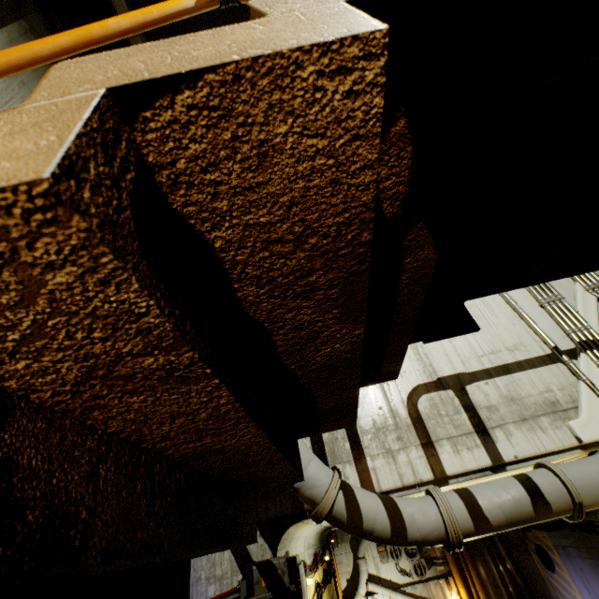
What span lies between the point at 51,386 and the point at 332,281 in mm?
627

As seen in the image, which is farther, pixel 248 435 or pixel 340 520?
pixel 340 520

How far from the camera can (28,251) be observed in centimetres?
31

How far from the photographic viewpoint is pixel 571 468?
12.1 ft

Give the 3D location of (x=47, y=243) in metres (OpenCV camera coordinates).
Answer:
(-0.26, -0.06, 0.31)

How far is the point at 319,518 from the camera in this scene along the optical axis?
138 inches

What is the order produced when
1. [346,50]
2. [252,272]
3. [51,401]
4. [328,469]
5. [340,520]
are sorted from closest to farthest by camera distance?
[346,50], [51,401], [252,272], [340,520], [328,469]

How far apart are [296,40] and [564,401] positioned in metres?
6.17

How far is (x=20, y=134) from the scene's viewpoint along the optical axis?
1.12ft

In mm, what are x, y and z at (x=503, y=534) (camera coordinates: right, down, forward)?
(9441, 10917, 13891)

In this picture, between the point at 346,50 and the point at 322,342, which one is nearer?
the point at 346,50

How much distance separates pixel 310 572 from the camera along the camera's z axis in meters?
6.23

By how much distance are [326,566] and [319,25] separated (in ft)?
46.5

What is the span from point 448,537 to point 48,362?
176 inches

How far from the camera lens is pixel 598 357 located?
484cm

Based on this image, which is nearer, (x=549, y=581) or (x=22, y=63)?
(x=22, y=63)

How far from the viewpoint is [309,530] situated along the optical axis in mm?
6508

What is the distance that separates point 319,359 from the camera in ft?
3.79

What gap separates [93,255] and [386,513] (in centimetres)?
432

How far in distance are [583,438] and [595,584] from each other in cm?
1000

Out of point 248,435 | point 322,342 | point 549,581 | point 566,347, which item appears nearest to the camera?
point 248,435

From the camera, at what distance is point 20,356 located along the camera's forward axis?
1.44ft

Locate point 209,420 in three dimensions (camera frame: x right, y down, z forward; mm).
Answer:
(-233, 313, 774)
